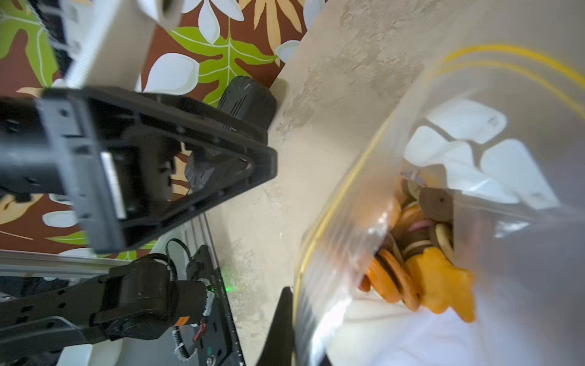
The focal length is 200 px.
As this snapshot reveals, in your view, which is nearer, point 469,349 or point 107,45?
point 107,45

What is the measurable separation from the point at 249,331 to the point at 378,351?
18.4 cm

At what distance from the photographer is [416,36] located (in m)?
0.275

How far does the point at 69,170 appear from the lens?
0.082 m

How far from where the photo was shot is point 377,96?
0.932 ft

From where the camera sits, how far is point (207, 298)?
0.349 meters

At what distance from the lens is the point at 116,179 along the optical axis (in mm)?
83

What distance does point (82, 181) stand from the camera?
8.2 cm

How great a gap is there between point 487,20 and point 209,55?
1.510ft

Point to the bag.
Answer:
[474, 110]

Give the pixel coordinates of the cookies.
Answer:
[411, 241]

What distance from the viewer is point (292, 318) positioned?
0.240ft

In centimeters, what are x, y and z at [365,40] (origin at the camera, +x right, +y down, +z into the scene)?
(12.1, -21.5, 33.3)

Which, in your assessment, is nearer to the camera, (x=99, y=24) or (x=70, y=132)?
(x=70, y=132)

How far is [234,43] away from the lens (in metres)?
0.458

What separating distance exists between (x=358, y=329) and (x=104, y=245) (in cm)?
22.1

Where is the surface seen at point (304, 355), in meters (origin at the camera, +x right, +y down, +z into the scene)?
(0.004, 0.047, 0.060)

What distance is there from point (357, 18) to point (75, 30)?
0.396m

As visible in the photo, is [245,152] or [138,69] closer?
[245,152]
